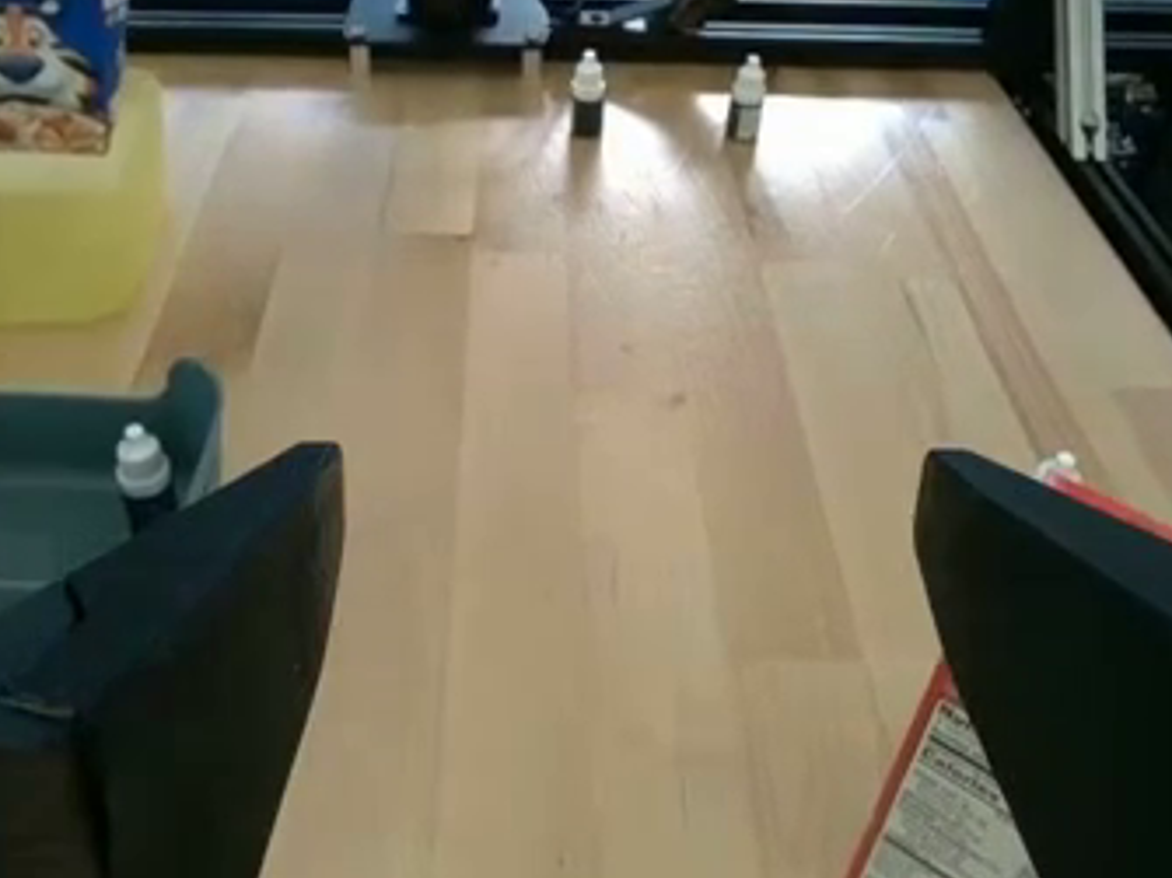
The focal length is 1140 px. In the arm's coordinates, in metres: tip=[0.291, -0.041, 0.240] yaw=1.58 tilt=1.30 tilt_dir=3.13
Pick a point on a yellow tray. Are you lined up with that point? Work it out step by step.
Yellow tray: at (40, 257)
Going straight down, the gripper lands: below the picture
Error right in the picture: about -0.210 m
Error up in the picture: about 0.334 m
Picture right, in the arm's axes = (cos(yaw), sin(yaw)) = (cos(1.58), sin(1.58)) = (-0.009, 1.000)
Picture up, in the arm's axes = (-sin(yaw), cos(yaw)) = (-1.000, -0.009)
Move = error right * picture right + error up * picture up = -0.210 * (-0.009, 1.000) + 0.334 * (-1.000, -0.009) = (-0.332, -0.213) m
New position = tip + move = (0.291, -0.041) + (-0.332, -0.213) = (-0.041, -0.254) m
Length of the move = sqrt((-0.332)^2 + (-0.213)^2) = 0.394 m
Lined up (within 0.02 m)? 0.394 >= 0.02, so no
